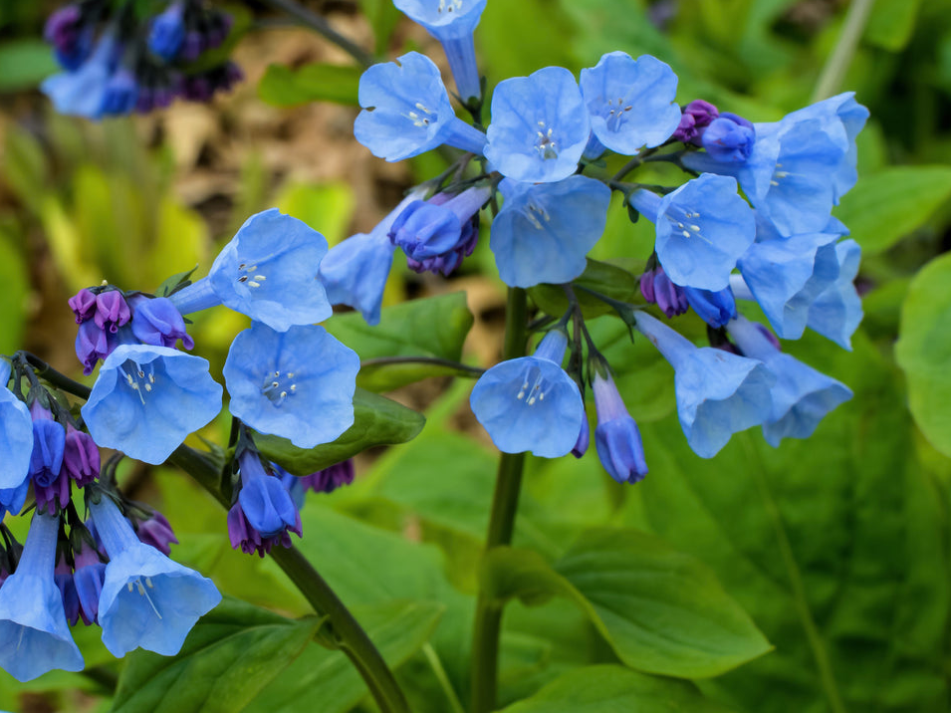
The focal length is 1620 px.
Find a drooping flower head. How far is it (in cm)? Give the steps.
Position in the image: (150, 400)
Edges: (84, 422), (216, 382)
Apparent size = sqrt((216 - 84)^2 + (422 - 382)^2) = 138 px
True size ≈ 1.7 cm
Distance from the camera = focal length * true size / apparent size = 1620 * 1.7 / 138 = 20.0 cm
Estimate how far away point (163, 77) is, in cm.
36.5
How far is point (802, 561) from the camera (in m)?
0.305
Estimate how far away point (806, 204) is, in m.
0.221
